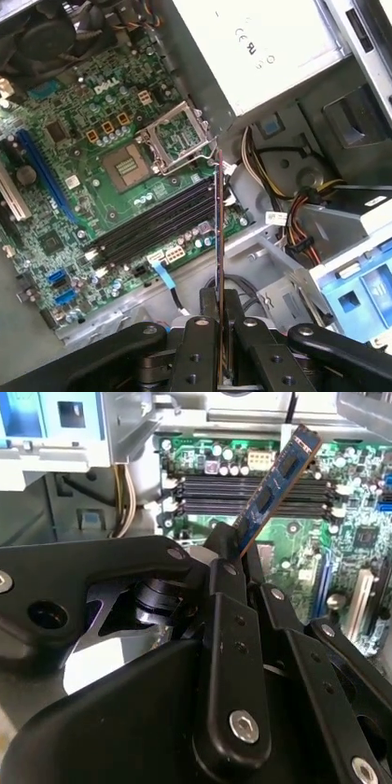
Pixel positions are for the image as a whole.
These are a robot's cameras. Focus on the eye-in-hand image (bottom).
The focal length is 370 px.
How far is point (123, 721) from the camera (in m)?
0.061
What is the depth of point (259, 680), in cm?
7.6
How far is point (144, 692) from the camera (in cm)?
6.8
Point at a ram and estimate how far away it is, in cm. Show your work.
Position in the image: (277, 476)
Edges: (238, 545), (311, 432)
Size in the image = sqrt((311 - 238)^2 + (545 - 432)^2) = 135 px
Actual size ≈ 5.0 cm
Depth = focal length * actual size / size in the image = 370 * 5.0 / 135 = 13.7 cm
